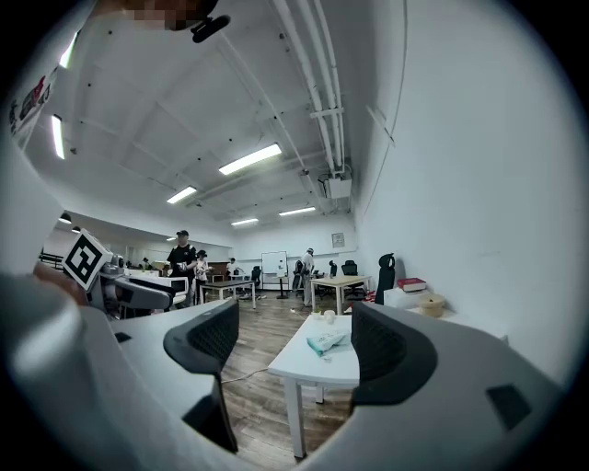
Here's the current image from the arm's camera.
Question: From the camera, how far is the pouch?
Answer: 48 centimeters

